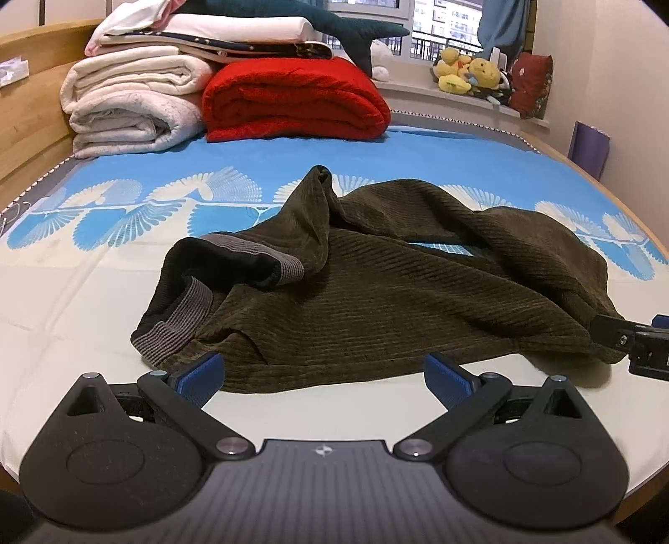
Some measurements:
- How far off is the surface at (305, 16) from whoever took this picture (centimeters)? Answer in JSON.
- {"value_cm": 79.1}
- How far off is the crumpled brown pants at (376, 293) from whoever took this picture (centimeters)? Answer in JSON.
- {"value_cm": 40.0}
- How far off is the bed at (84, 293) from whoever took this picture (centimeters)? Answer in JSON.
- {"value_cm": 37.9}
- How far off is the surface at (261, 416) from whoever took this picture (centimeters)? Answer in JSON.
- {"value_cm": 27.7}
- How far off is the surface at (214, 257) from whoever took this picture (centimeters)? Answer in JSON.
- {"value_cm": 34.9}
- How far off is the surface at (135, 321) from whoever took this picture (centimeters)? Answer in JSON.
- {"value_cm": 35.2}
